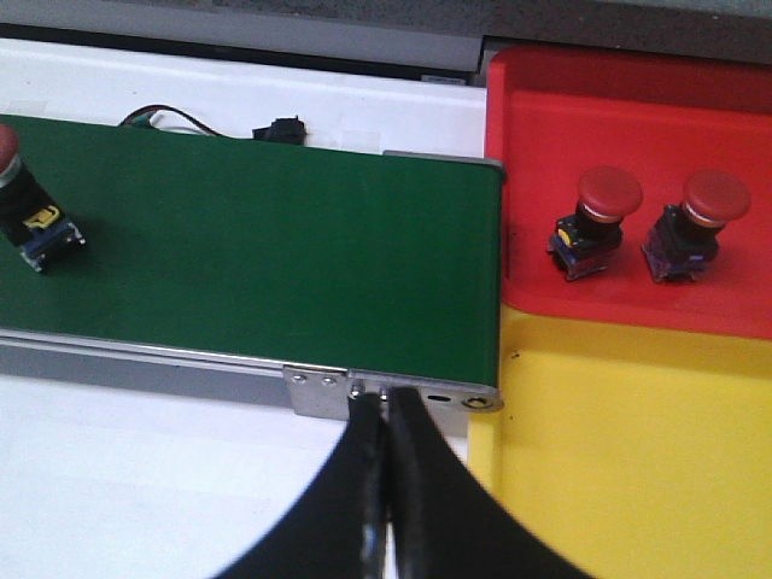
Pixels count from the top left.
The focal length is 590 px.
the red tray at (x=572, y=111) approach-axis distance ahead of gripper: 41.9 cm
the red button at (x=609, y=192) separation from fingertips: 28.0 cm
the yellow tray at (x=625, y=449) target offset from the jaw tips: right by 13.7 cm, down by 14.5 cm, forward by 19.3 cm
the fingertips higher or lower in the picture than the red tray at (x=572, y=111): lower
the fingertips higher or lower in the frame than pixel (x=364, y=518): higher
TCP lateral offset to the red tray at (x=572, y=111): right by 15.3 cm
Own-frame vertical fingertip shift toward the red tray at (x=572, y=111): up
